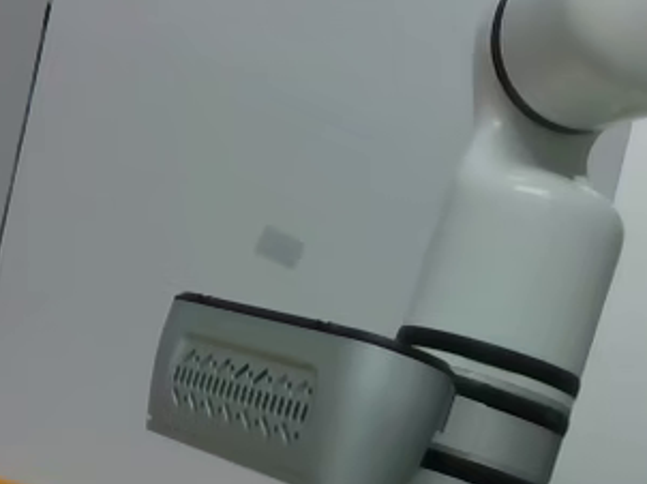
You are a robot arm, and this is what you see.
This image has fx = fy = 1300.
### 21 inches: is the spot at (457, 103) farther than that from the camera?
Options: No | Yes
Yes

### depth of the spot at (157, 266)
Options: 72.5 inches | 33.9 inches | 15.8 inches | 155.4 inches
33.9 inches

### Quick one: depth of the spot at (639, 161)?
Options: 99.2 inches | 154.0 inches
99.2 inches

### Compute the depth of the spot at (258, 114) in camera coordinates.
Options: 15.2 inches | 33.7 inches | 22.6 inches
33.7 inches

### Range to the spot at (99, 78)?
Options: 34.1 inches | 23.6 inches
34.1 inches

